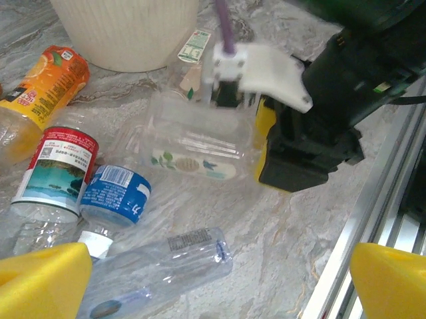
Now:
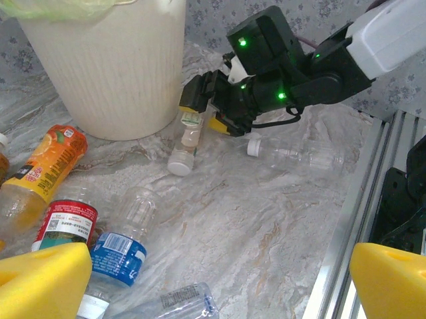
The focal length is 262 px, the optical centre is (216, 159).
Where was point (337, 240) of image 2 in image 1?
[367, 194]
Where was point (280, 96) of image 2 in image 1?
moved
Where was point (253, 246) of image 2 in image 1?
[272, 193]
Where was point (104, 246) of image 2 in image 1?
[101, 179]
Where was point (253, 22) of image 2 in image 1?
moved
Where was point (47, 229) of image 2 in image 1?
[40, 157]
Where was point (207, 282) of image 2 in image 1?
[220, 228]
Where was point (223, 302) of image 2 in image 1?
[236, 250]
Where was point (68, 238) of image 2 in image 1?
[63, 169]
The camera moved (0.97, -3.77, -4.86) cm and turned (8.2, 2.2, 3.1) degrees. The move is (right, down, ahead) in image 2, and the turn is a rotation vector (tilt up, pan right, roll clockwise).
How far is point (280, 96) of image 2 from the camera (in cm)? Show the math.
Same point in image 1: it moved, so can't triangulate
Depth by eye ≈ 34.4 cm
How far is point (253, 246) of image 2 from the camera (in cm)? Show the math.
Same point in image 1: (272, 193)
Lens distortion: small
Without the rotation = (272, 193) rotated by (-8.2, -2.2, -3.1) degrees = (266, 229)
Parallax in y = 229 − 246 = -17 px
Pixels from centre = 229 − 159 = 70 px
Depth = (focal length × move down − pixels from centre × move ahead) ÷ parallax = (262 × (-3.77) − 70 × (-4.86)) ÷ (-17) = (-987.74 − (-340.2)) ÷ (-17) = -647.54 ÷ (-17) = 38.1 cm
